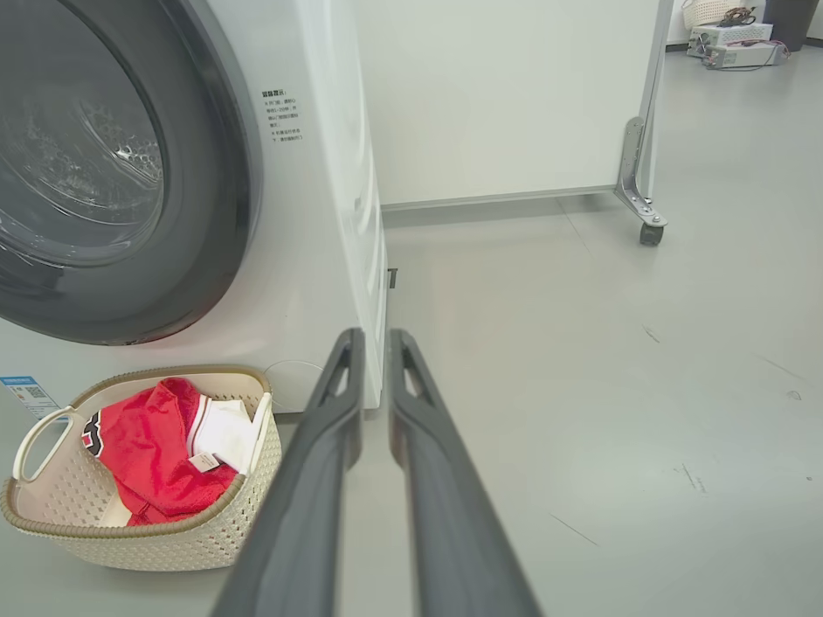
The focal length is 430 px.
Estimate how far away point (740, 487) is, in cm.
47.2
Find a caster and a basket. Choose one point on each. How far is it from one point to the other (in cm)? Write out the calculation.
Caster: pixel (652, 231), depth ≈ 86.6 cm
Basket: pixel (62, 504), depth ≈ 49.9 cm
Offset across the image ≈ 104.6 cm
Depth offset = 86.6 - 49.9 = 36.7 cm
Straight-line distance = sqrt(offset across the image^2 + depth offset^2) = sqrt(104.6^2 + 36.7^2) = 110.9 cm
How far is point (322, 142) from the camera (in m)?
0.39
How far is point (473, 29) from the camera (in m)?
0.81
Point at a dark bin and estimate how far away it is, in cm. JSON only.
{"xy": [791, 17], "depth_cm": 220.7}
